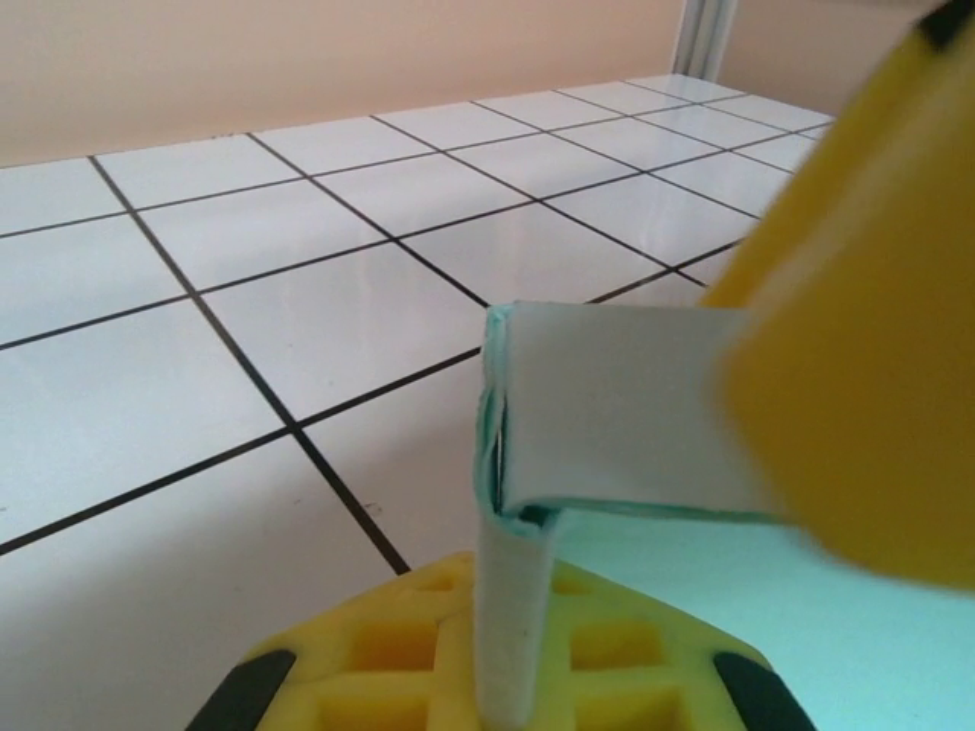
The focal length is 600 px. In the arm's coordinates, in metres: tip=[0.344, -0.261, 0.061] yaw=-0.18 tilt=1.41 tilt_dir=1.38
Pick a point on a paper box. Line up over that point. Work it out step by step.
Paper box: at (610, 411)
Where the gripper would land: (493, 588)
Offset right in the picture ≈ 0.007 m
Offset up in the picture ≈ -0.013 m, after correcting for the viewing angle (in raw pixels, the point is above the landing spot)
Picture right, in the arm's axes = (cos(yaw), sin(yaw)) = (cos(-0.18), sin(-0.18)) = (0.984, -0.179)
Picture up, in the arm's axes = (-sin(yaw), cos(yaw)) = (0.179, 0.984)
Move = offset right × picture right + offset up × picture up = 0.007 × (0.984, -0.179) + (-0.013) × (0.179, 0.984) = (0.005, -0.014) m
Target = tip + move = (0.344, -0.261) + (0.005, -0.014) = (0.349, -0.275) m
Length of the move = √(0.005² + (-0.014)²) = 0.015 m
Lined up before moving (within 0.02 m)? 0.015 < 0.02, so yes
